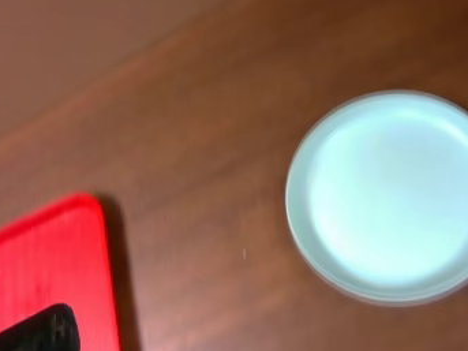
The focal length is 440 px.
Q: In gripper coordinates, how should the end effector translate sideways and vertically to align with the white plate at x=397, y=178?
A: 9.5cm to the right; 10.4cm down
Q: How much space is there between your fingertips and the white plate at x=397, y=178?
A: 31.8cm
